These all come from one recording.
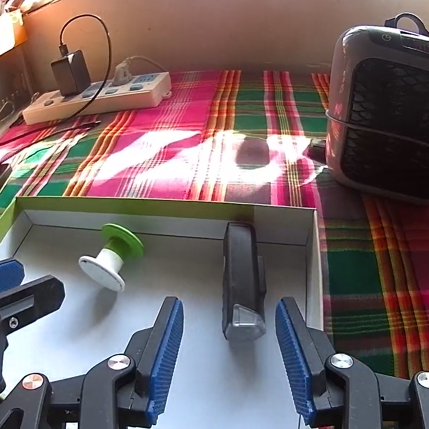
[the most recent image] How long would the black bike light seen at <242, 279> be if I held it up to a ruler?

69 mm

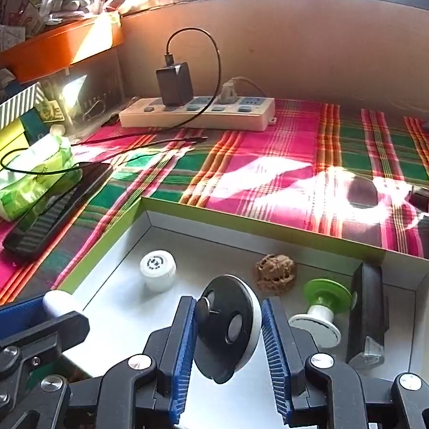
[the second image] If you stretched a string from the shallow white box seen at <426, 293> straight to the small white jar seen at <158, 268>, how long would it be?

188 mm

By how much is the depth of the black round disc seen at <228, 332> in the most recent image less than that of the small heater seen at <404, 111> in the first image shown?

55 mm

